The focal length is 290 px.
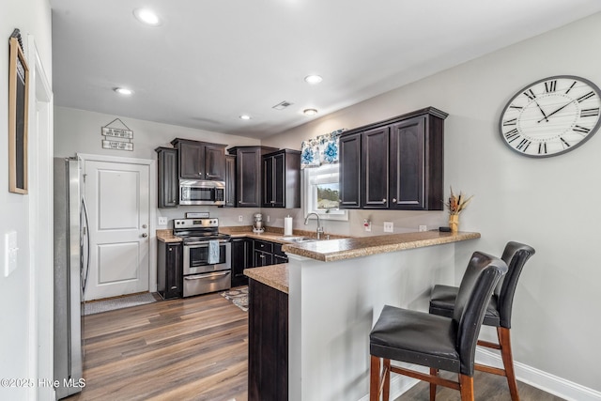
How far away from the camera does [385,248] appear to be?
5.64 ft

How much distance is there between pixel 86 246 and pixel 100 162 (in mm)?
2174

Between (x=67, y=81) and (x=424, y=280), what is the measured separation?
13.4 feet

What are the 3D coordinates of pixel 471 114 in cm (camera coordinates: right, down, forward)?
(156, -79, 266)

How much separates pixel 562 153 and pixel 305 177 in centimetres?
315

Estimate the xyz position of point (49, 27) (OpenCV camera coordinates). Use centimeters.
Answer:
(-164, -113, 191)

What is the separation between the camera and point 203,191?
15.7 feet

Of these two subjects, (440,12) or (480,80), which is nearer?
(440,12)

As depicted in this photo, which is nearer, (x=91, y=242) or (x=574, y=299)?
(x=574, y=299)

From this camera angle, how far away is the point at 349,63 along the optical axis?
2.72 metres

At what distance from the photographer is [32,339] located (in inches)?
51.8

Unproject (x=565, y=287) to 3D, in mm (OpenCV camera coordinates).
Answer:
(1947, 641, 2143)

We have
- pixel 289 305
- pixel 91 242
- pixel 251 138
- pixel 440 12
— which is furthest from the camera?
pixel 251 138

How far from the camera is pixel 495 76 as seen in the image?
2.52 meters

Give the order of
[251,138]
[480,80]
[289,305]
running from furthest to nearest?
1. [251,138]
2. [480,80]
3. [289,305]

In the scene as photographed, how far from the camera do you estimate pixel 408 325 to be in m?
1.55

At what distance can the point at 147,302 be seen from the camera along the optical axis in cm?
414

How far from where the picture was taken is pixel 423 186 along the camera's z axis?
2.60 meters

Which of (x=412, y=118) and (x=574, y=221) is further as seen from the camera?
(x=412, y=118)

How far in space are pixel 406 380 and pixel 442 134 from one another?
2.16 m

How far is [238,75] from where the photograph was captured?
9.82 feet

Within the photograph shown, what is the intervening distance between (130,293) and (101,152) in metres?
2.16

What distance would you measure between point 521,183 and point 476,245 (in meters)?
0.63
